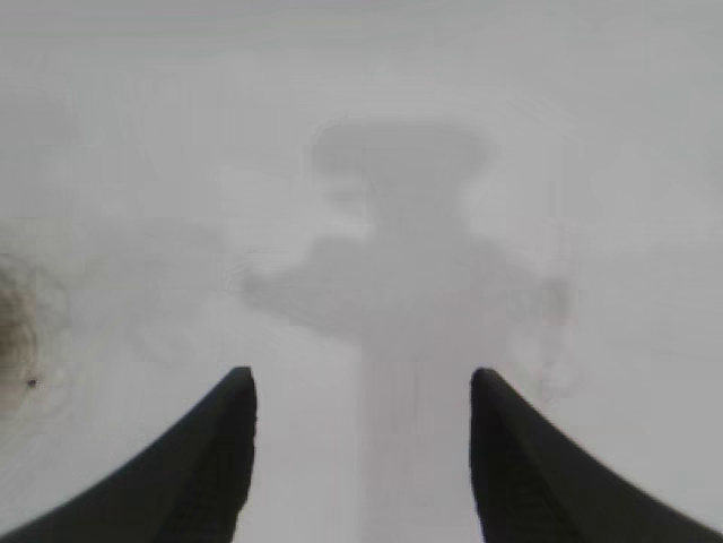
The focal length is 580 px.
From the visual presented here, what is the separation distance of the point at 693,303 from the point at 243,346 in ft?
0.77

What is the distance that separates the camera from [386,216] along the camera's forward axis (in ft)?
0.98

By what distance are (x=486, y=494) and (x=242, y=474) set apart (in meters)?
0.05

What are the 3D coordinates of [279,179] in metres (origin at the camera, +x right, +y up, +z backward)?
(-0.044, 0.041, -0.296)

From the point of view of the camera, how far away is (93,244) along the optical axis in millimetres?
306

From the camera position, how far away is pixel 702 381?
305 millimetres

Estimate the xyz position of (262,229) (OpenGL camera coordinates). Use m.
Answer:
(-0.053, 0.016, -0.299)

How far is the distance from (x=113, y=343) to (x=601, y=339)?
0.848ft

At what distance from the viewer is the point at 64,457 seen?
0.32 meters

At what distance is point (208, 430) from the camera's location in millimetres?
93

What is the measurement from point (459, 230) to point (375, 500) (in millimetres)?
156

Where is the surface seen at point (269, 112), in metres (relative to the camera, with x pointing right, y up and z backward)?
(-0.049, 0.074, -0.294)

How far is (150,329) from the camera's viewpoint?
308 mm

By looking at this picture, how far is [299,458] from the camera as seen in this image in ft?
1.01

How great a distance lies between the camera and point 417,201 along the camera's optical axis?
0.983ft

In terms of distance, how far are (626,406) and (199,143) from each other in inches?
10.35

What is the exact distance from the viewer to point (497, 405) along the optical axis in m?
0.10

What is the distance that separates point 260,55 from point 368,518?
25.3cm
